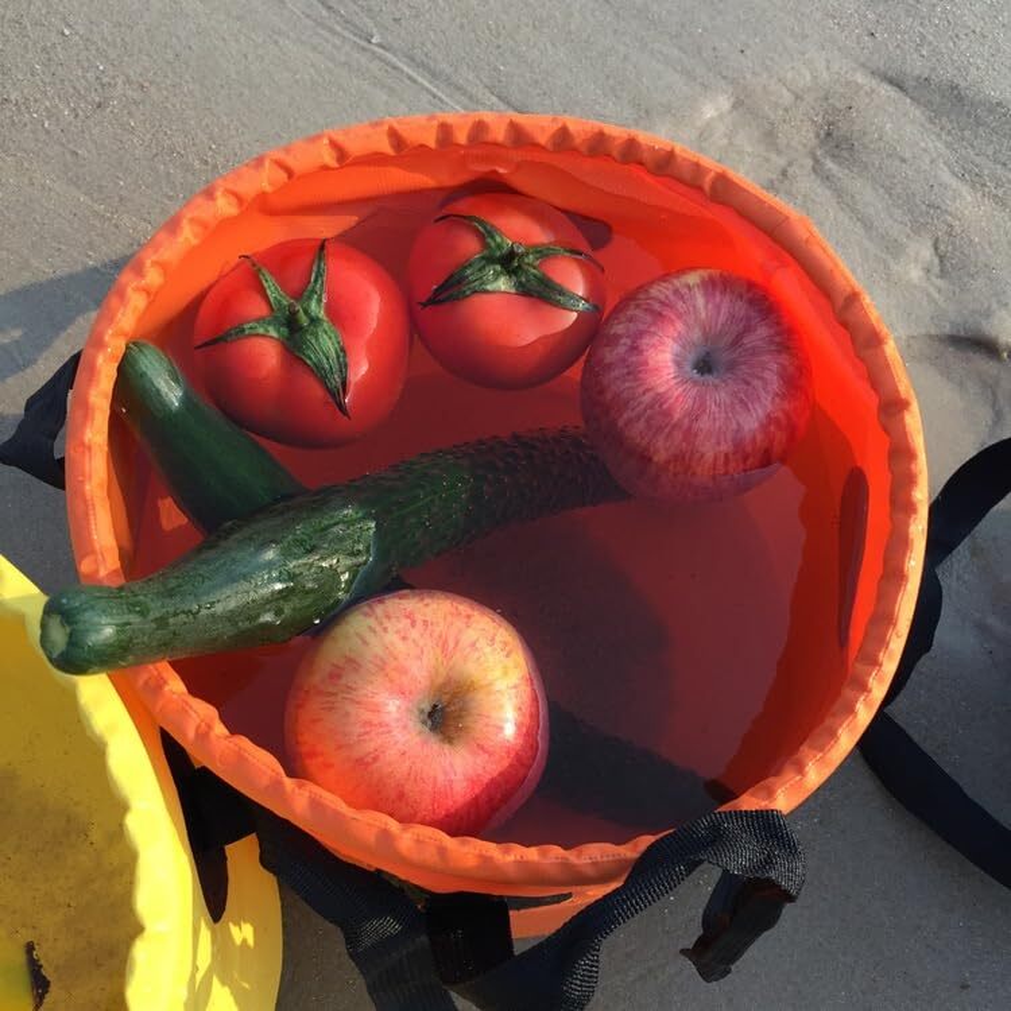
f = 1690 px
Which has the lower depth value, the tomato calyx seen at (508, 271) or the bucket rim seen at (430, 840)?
The bucket rim
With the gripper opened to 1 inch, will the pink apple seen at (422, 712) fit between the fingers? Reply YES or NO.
NO
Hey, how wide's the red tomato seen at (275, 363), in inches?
2.8 inches
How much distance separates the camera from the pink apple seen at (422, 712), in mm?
507 millimeters
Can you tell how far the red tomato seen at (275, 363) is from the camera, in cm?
55.2 centimeters
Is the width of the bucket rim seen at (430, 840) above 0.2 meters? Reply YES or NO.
YES
